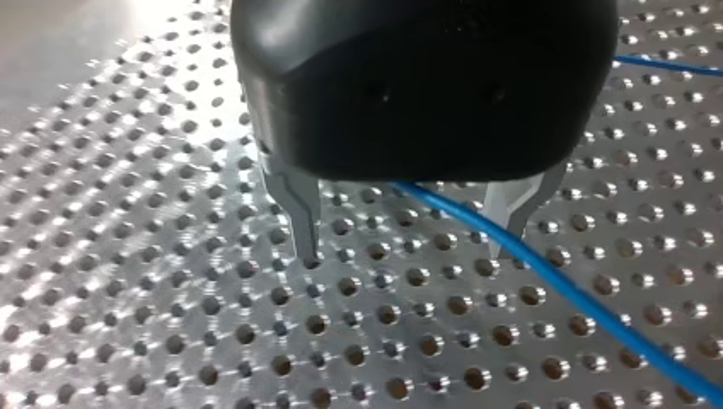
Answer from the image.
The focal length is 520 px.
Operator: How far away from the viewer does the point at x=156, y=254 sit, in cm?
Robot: Roughly 22.9 cm
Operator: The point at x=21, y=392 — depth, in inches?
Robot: Roughly 8.0 in
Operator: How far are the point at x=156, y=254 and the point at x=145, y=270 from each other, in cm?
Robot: Roughly 0.8 cm
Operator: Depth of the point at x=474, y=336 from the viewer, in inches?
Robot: Roughly 7.7 in
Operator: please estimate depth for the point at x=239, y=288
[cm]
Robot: Roughly 21.6 cm
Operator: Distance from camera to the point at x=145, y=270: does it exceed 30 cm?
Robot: No
